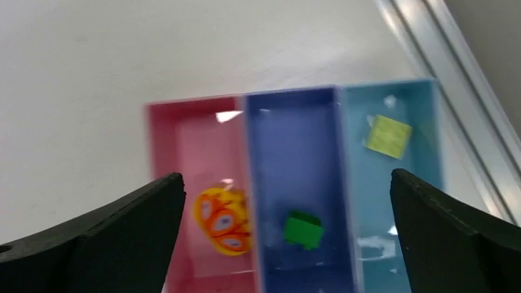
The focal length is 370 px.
### Which vertical edge of the picture, right or left, is furthest from the small pale yellow-green brick at (389, 135)?
Left.

### If this photo were rotated a quarter turn anticlockwise, which part would the light blue bin at (410, 102) end up in, top or bottom?
Top.

### Hit the light blue bin at (410, 102) sideways toward the farthest side edge of the frame. Which way is that, right or left?
Left.

